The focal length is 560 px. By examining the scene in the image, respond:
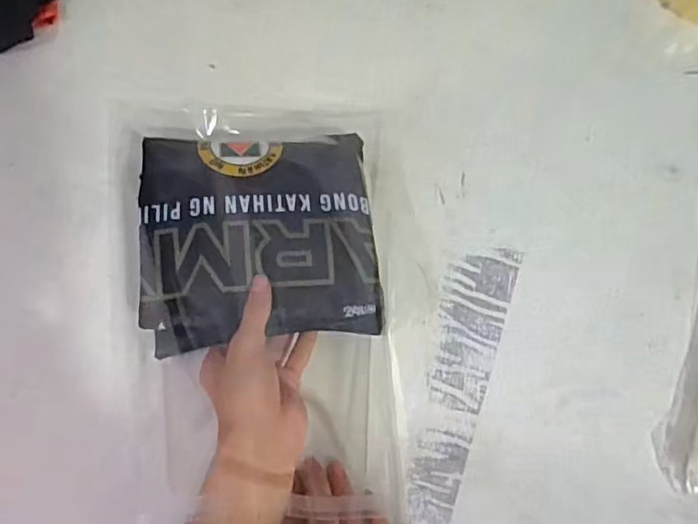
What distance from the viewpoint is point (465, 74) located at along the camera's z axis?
596 millimetres

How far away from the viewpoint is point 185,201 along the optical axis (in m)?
0.43

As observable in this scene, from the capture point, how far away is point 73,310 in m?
0.44

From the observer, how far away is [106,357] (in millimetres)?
429

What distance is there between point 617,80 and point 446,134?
0.636 ft

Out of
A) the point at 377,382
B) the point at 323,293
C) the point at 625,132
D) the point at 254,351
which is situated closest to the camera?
the point at 254,351

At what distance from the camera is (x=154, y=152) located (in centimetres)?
46.4

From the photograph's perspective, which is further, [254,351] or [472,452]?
[472,452]

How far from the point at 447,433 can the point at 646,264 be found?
0.792ft

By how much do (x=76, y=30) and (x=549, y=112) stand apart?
47.1 cm

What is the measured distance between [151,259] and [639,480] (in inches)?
16.35

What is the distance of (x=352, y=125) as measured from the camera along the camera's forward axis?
1.812 feet

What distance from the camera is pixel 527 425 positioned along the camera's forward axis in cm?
46.4

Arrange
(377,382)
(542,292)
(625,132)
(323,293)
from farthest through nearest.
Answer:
1. (625,132)
2. (542,292)
3. (377,382)
4. (323,293)

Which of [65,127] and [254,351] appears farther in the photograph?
[65,127]

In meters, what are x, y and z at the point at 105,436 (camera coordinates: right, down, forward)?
(-0.192, 0.137, 0.404)

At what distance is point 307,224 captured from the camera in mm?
438

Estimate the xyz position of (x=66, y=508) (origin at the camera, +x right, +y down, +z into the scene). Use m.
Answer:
(-0.212, 0.185, 0.375)

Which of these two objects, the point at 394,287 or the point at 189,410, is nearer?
the point at 189,410

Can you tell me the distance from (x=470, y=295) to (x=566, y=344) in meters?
0.09

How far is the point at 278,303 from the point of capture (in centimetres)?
40.4

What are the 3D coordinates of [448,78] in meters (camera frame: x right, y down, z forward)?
(0.090, -0.174, 0.589)

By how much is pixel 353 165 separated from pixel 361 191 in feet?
0.08
